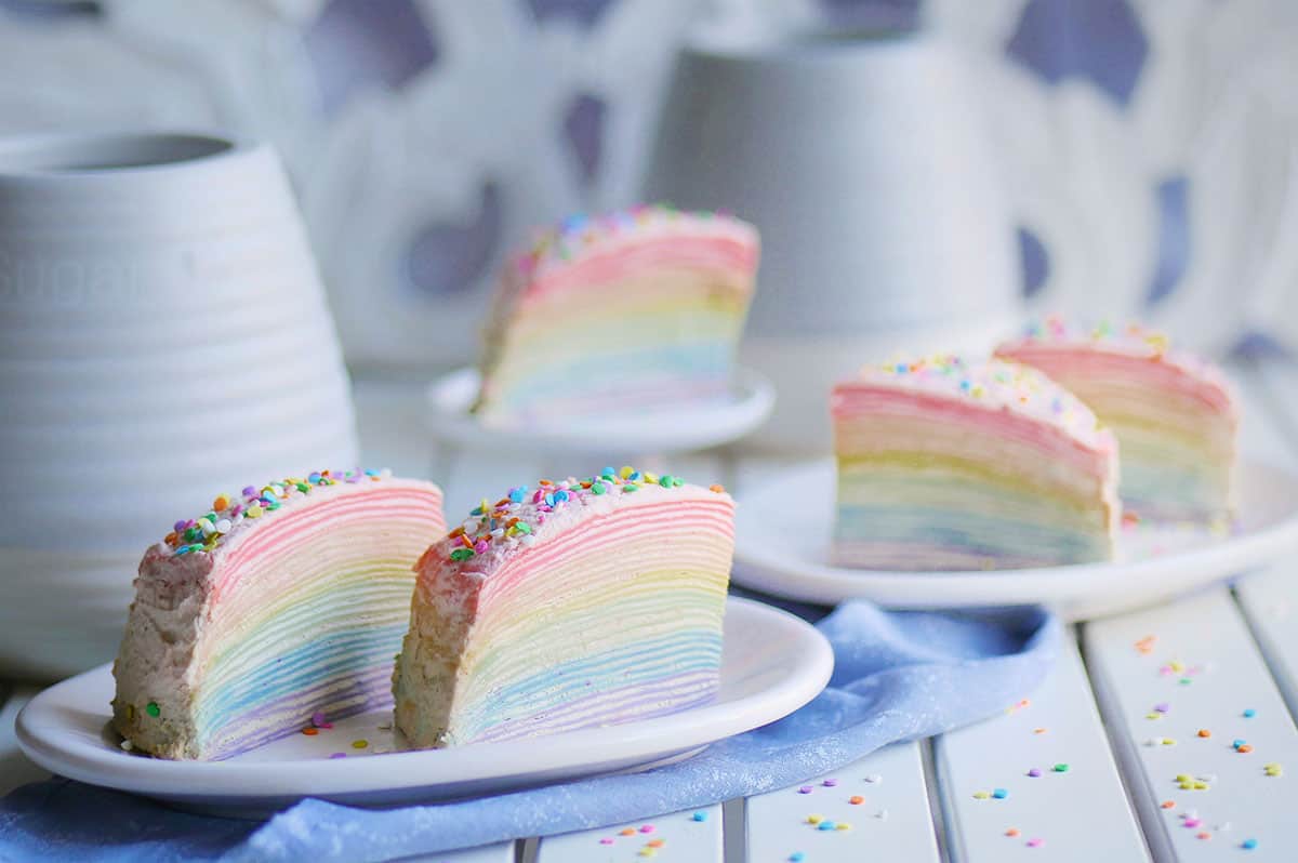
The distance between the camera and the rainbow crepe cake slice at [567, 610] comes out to 77.0 cm.
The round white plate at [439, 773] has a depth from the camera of 72.4 cm.
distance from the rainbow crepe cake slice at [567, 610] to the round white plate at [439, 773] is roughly 6.8 cm
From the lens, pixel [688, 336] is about 109.2 cm away.
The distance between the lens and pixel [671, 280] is 107.6 cm.
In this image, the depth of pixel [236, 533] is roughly 75.5 cm.
